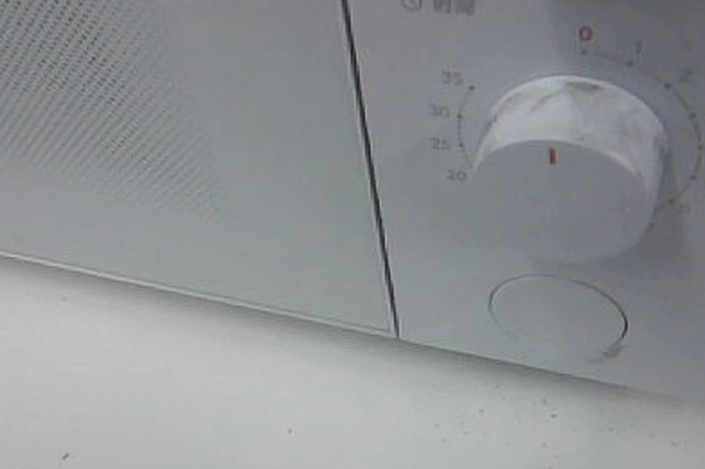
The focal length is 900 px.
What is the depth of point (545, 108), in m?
0.165
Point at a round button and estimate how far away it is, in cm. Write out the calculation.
Location: (554, 318)
Opposite edges: (489, 299), (622, 339)
Apparent size = √((622 − 489)² + (339 − 299)²) = 139 px
Actual size ≈ 3.5 cm
Distance = focal length × actual size ÷ apparent size = 900 × 3.5 ÷ 139 = 22.7 cm
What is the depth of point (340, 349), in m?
0.287
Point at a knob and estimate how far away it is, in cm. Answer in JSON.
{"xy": [572, 164], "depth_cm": 16.3}
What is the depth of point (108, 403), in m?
0.285
